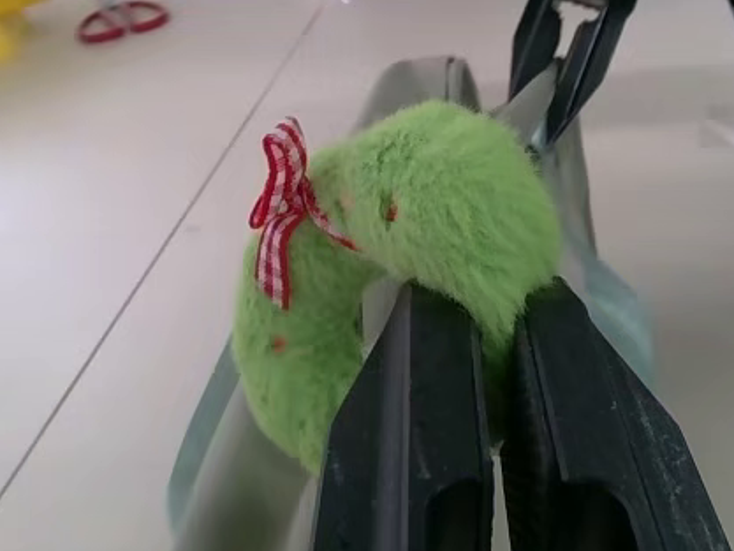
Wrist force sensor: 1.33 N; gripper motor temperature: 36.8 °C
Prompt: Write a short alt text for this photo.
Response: Robot gripper holding a fuzzy green plush toy

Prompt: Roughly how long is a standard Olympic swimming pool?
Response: 50 metres

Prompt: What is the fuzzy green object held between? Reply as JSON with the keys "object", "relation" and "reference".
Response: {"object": "fuzzy green object", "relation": "between", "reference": "black gripper jaws"}

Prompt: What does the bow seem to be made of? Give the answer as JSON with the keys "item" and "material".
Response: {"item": "bow", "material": "fabric ribbon"}

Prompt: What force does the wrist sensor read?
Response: 1.33 N

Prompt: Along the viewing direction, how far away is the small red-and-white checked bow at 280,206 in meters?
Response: Approximately 0.104 m.

